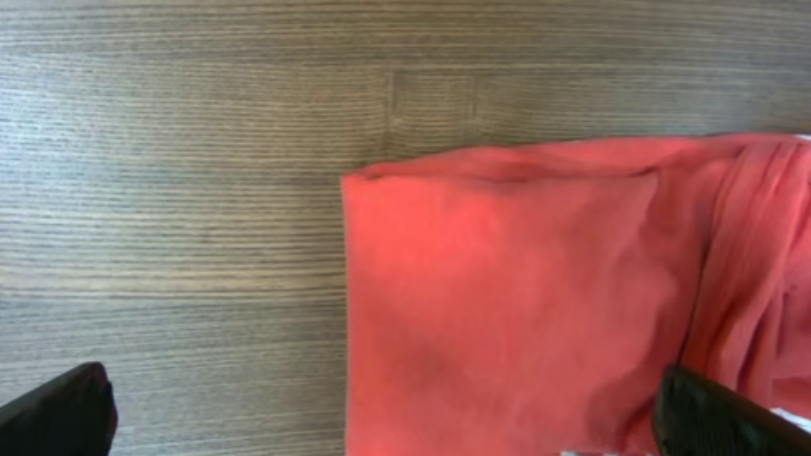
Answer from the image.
fingertips to the red fabric at (553, 258) under 300 mm? Return JSON.
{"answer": true}
